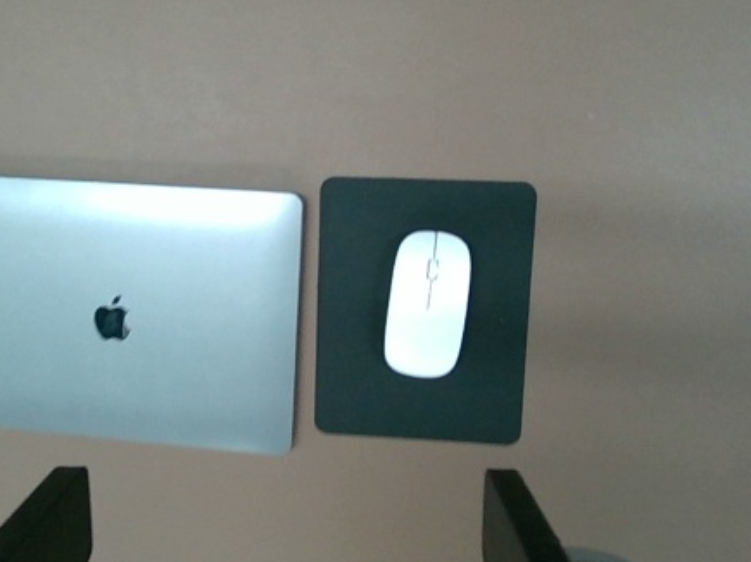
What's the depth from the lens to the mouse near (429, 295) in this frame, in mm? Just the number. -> 505
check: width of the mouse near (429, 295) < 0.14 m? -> Yes.
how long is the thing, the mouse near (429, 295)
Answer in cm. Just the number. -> 11.3
